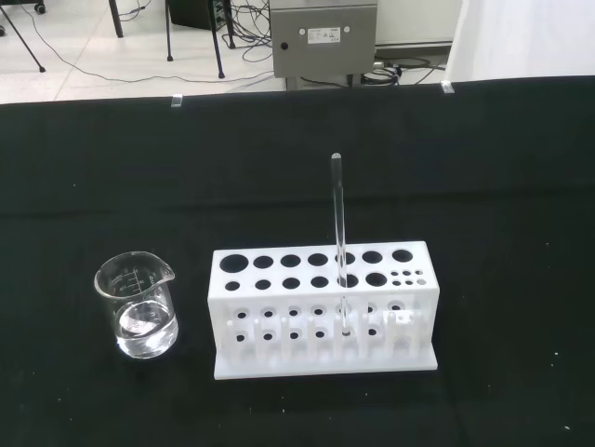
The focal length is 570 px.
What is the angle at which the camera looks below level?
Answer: Roughly 40 degrees
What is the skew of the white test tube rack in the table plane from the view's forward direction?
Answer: Roughly 90 degrees
